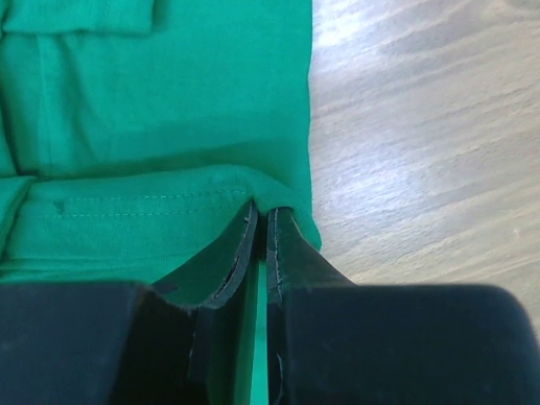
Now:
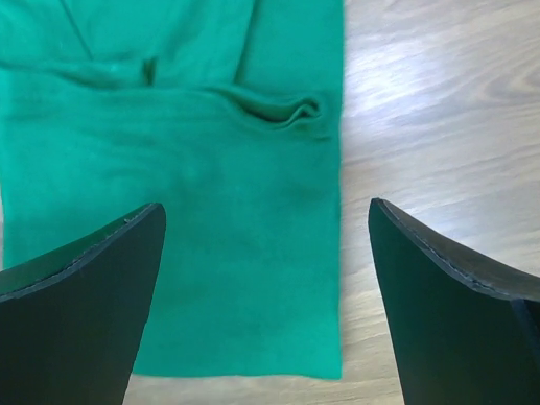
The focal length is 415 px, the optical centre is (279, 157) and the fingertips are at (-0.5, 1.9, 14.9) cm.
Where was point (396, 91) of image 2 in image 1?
[390, 5]
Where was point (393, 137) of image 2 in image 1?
[387, 70]
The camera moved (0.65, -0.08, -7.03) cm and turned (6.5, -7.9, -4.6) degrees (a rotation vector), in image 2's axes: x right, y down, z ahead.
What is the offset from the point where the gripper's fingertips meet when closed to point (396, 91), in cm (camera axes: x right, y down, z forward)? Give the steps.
Match in image 1: (390, 5)
Lens distortion: small
Corrected for the turn = (390, 5) rotated by (-6.5, 7.9, 4.6) degrees = (459, 62)
Shift in x = 459 - 396 = 63 px
Pixels from centre = 459 - 279 = 180 px
Depth = (focal length · move right - pixels from centre · move ahead) / shift = (415 · 0.65 - 180 · (-7.03)) / 63 = (269.75 - (-1265.4)) / 63 = 1535.15 / 63 = 24.4 cm
Right of the camera = (x - centre x) · depth / focal length = (396 - 279) · 24.4 / 415 = 6.9 cm
Down from the camera = (y - centre y) · depth / focal length = (91 - 157) · 24.4 / 415 = -3.9 cm
Offset = (right, down, depth) - fingertips = (6.9, -3.9, 24.4) - (-0.5, 1.9, 14.9) = (7.4, -5.8, 9.5) cm
Between the fingers? no
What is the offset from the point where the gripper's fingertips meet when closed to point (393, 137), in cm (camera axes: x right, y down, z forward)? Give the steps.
Match in image 1: (387, 70)
Lens distortion: small
Corrected for the turn = (387, 70) rotated by (-6.5, 7.9, 4.6) degrees = (453, 127)
Shift in x = 453 - 393 = 60 px
Pixels from centre = 453 - 279 = 174 px
Depth = (focal length · move right - pixels from centre · move ahead) / shift = (415 · 0.65 - 174 · (-7.03)) / 60 = (269.75 - (-1223.22)) / 60 = 1492.97 / 60 = 24.9 cm
Right of the camera = (x - centre x) · depth / focal length = (393 - 279) · 24.9 / 415 = 6.8 cm
Down from the camera = (y - centre y) · depth / focal length = (137 - 157) · 24.9 / 415 = -1.2 cm
Offset = (right, down, depth) - fingertips = (6.8, -1.2, 24.9) - (-0.5, 1.9, 14.9) = (7.3, -3.1, 10.0) cm
Between the fingers? no
